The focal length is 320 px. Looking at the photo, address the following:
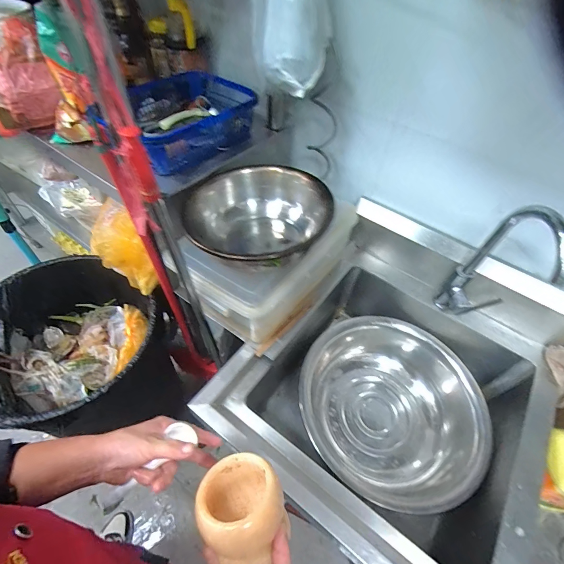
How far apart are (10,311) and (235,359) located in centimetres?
68.4

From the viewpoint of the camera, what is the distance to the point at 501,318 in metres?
0.851

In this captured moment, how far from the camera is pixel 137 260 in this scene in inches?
31.79

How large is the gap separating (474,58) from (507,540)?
0.917m

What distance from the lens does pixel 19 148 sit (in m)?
1.163

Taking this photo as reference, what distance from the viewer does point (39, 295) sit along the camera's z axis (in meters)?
1.009

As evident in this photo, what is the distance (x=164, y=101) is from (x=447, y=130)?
0.710 metres

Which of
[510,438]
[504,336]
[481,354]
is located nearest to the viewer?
[510,438]

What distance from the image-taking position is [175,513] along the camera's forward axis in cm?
118.2

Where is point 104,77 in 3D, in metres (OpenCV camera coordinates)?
(-0.221, -0.255, 0.397)

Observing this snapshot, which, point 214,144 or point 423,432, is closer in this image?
point 214,144

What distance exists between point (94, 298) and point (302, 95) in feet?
3.033

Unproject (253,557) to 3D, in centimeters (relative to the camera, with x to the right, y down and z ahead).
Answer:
(-3.3, 31.7, 36.7)

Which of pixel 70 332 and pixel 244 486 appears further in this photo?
pixel 70 332

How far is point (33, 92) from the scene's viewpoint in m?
0.757

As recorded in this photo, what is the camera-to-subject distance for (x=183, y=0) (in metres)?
0.729

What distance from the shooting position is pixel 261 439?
2.105 feet

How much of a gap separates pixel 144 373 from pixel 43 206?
76.7 cm

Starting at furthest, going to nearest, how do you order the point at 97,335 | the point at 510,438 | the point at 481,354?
the point at 97,335 > the point at 481,354 > the point at 510,438

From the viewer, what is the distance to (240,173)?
0.756 metres

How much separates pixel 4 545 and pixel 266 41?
80.3cm

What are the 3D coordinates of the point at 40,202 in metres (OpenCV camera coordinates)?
(-0.957, -0.317, 1.263)
